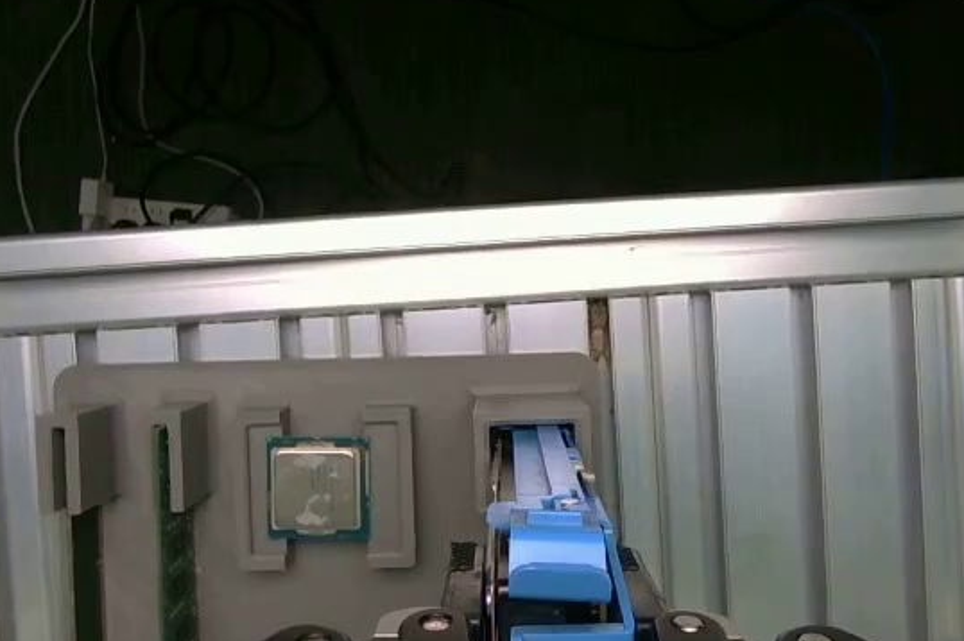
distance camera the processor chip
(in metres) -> 0.255 metres
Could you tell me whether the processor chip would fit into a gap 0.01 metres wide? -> no
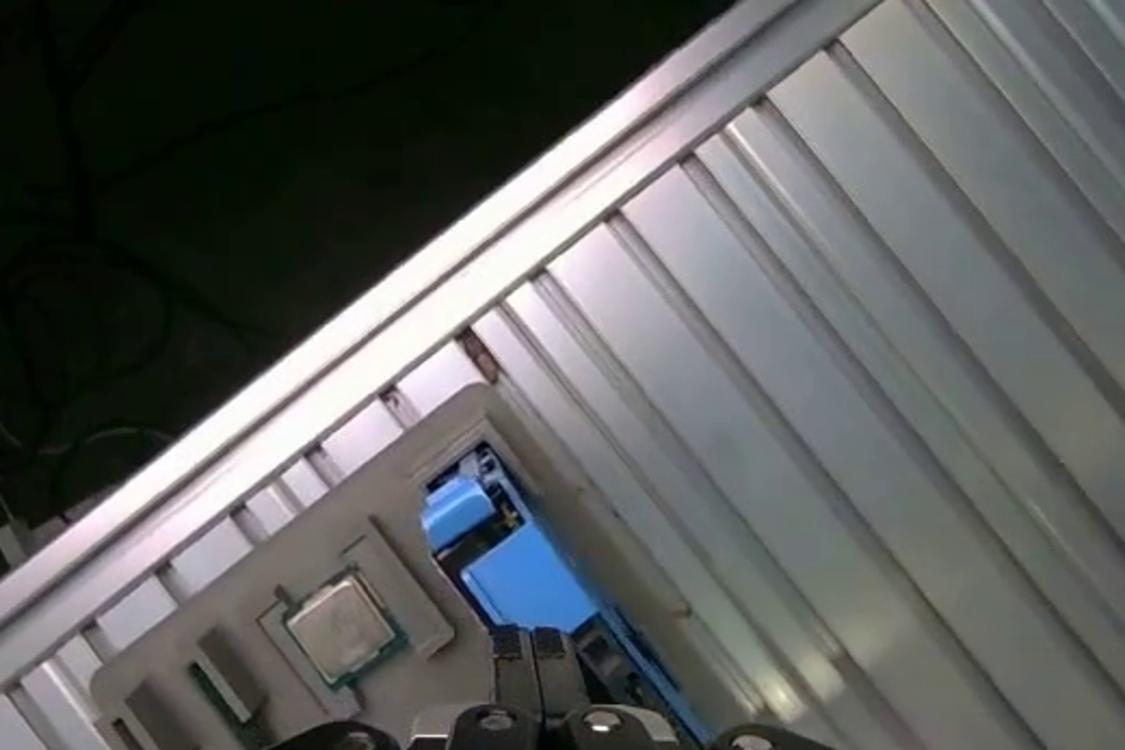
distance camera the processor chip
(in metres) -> 0.333 metres
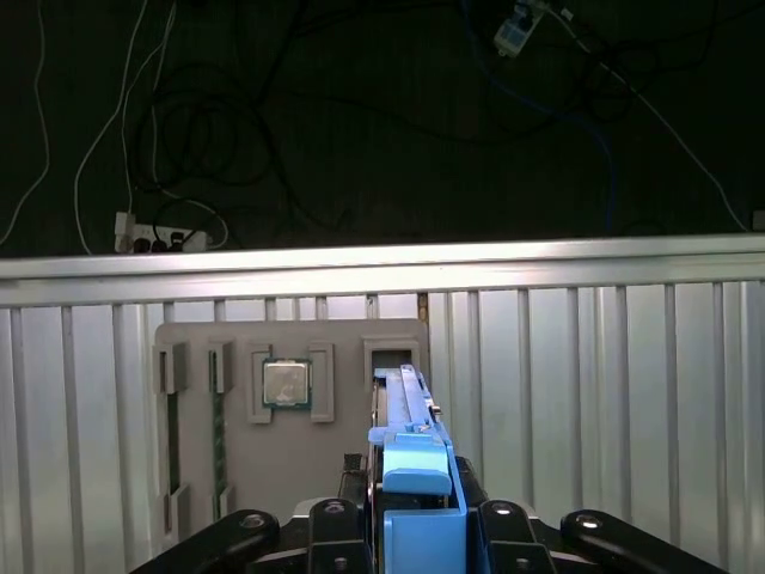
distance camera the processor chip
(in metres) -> 0.350 metres
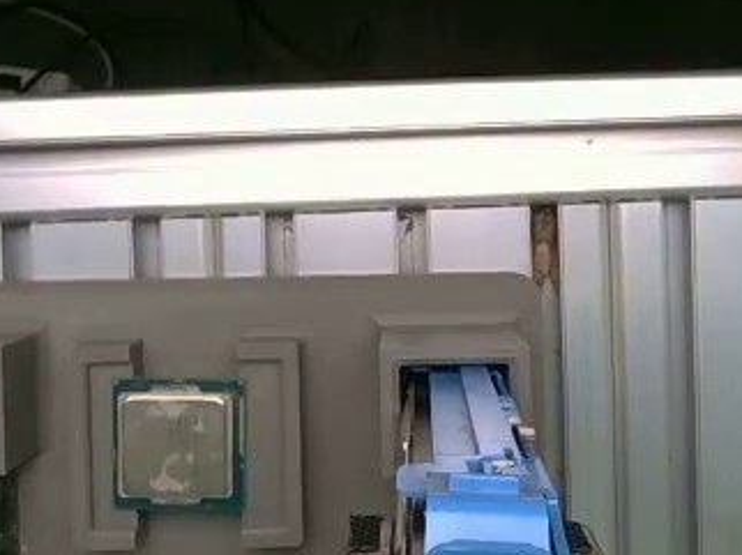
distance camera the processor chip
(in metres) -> 0.254 metres
